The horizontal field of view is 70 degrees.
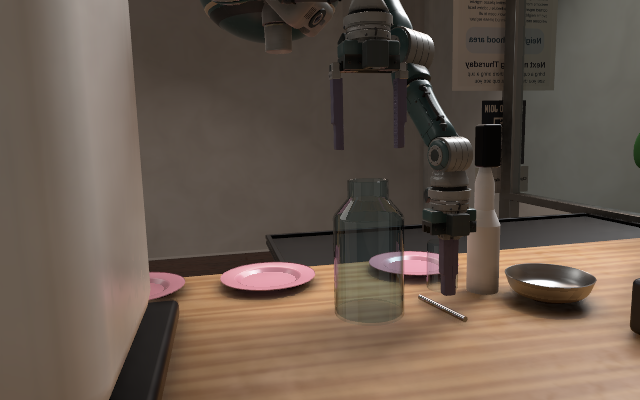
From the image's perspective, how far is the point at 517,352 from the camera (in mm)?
642

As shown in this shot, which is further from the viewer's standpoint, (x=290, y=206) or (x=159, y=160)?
(x=290, y=206)

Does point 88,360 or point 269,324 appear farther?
point 269,324

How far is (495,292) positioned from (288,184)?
4.189m

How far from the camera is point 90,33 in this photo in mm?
421

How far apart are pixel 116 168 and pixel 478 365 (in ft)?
1.676

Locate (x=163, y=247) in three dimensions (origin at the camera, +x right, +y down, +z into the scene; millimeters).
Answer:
(-1629, 495, 4793)

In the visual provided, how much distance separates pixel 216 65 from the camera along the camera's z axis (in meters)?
4.679

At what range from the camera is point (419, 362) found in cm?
62.1

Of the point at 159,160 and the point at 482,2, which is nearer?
the point at 482,2

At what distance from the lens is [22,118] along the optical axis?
0.349 metres

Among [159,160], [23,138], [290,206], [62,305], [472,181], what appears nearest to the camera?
[23,138]

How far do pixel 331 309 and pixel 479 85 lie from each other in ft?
6.309

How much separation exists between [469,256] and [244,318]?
0.438 m

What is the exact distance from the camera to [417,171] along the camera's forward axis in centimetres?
530.8

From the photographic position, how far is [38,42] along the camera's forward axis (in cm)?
35.0

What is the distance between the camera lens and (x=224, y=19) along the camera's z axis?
884 millimetres

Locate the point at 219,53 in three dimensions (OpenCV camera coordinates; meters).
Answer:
(-1.020, -1.486, 4.670)

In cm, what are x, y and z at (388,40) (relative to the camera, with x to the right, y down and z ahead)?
(9.5, -22.1, 63.9)

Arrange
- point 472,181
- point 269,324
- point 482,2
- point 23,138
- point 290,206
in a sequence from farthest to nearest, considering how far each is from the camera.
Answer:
point 290,206 > point 472,181 > point 482,2 > point 269,324 > point 23,138

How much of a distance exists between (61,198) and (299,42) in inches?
187.21

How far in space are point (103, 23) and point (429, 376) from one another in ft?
1.821

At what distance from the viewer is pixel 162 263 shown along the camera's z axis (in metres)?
4.557
